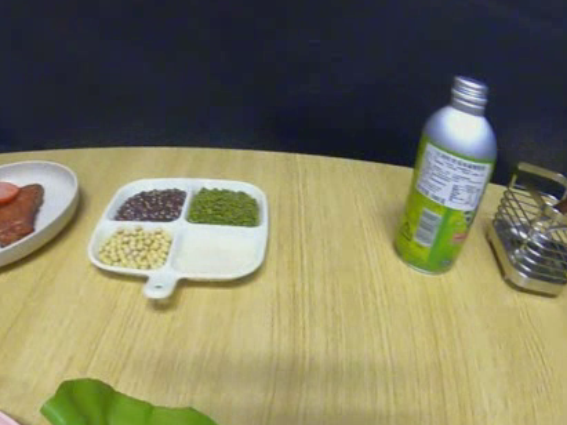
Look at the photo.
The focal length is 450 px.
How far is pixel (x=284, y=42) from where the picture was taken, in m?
Depth: 0.591 meters.

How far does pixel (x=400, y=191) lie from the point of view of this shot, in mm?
About 531 millimeters from the camera.

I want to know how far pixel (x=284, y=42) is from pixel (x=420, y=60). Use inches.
Looks like 7.2 inches.

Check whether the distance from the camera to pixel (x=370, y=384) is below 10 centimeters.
No

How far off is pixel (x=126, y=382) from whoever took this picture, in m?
0.274 meters, roughly.

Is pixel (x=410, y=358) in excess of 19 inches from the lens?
No

